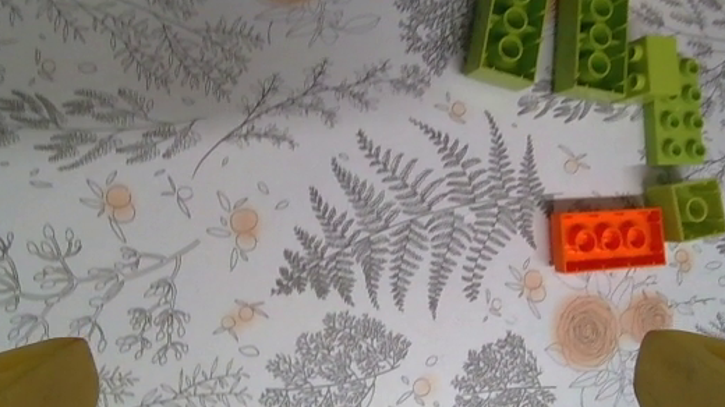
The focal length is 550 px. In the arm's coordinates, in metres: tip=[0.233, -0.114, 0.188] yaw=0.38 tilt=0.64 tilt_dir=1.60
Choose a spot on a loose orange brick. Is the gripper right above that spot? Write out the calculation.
Loose orange brick: pixel (607, 237)
Spot straight below the gripper: (274, 282)
Gap right in the image ≈ 0.179 m
Gap up in the image ≈ 0.019 m
Image right, in the arm's axes = (cos(yaw), sin(yaw)) = (cos(0.38), sin(0.38)) = (0.929, 0.371)
Image up, in the arm's axes = (-sin(yaw), cos(yaw)) = (-0.371, 0.929)
Move = gap right × image right + gap up × image up = 0.179 × (0.929, 0.371) + 0.019 × (-0.371, 0.929) = (0.159, 0.084) m
New position = tip + move = (0.233, -0.114) + (0.159, 0.084) = (0.392, -0.030) m
Length of the move = √(0.159² + 0.084²) = 0.180 m
Lined up (within 0.02 m)? 0.180 ≥ 0.02, so no
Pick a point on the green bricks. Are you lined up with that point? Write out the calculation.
Green bricks: pixel (510, 20)
Spot straight below the gripper: (274, 282)
Gap right in the image ≈ 0.121 m
Gap up in the image ≈ 0.134 m
Image right, in the arm's axes = (cos(yaw), sin(yaw)) = (cos(0.38), sin(0.38)) = (0.929, 0.371)
Image up, in the arm's axes = (-sin(yaw), cos(yaw)) = (-0.371, 0.929)
Move = gap right × image right + gap up × image up = 0.121 × (0.929, 0.371) + 0.134 × (-0.371, 0.929) = (0.063, 0.169) m
New position = tip + move = (0.233, -0.114) + (0.063, 0.169) = (0.296, 0.055) m
Length of the move = √(0.063² + 0.169²) = 0.180 m
Lined up (within 0.02 m)? 0.180 ≥ 0.02, so no
